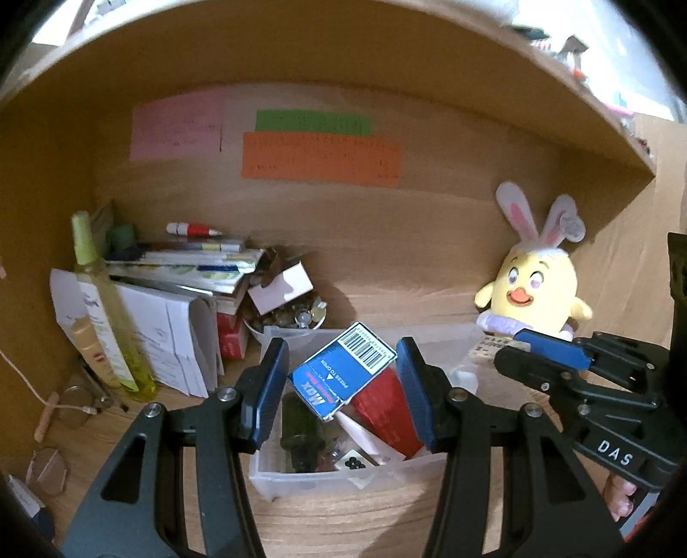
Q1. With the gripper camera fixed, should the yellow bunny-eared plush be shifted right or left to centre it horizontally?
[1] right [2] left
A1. 2

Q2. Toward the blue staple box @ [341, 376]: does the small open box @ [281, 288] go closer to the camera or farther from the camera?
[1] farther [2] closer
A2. 2

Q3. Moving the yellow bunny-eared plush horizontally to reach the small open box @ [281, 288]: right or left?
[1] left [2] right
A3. 1

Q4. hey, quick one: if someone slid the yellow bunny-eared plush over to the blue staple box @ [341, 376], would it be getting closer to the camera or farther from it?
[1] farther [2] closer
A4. 2

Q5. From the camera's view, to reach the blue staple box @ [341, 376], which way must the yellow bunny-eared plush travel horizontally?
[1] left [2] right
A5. 1

